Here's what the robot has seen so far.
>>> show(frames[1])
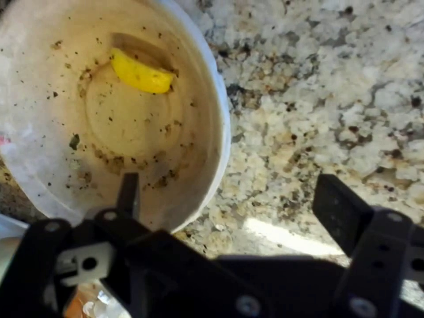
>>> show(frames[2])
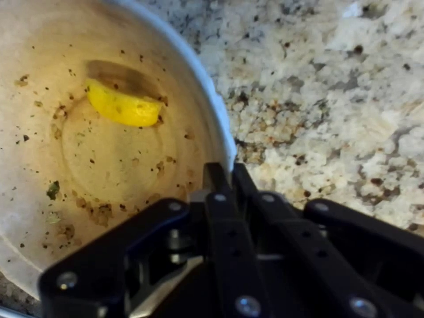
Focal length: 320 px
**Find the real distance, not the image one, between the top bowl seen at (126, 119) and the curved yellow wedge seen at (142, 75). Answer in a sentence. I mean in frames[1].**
They're about 0.052 metres apart.

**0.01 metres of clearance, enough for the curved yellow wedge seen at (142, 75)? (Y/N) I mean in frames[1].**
N

